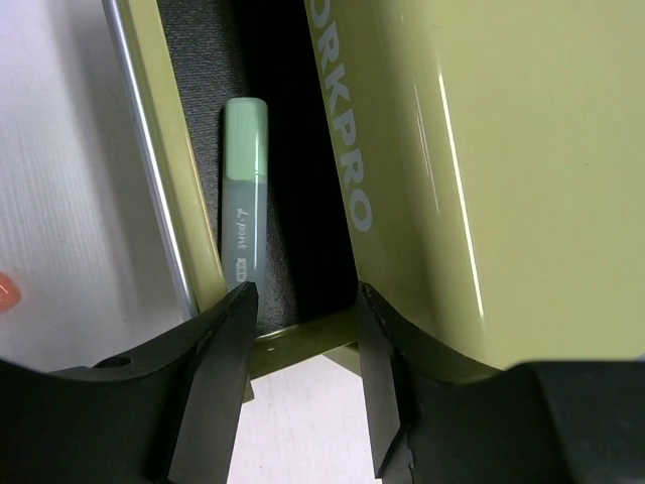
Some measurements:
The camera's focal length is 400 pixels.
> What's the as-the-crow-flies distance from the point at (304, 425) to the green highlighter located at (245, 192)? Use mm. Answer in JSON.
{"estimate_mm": 212}
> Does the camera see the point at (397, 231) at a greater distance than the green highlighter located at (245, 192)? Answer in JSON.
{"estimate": false}
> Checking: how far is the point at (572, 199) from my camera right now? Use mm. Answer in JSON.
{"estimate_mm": 146}
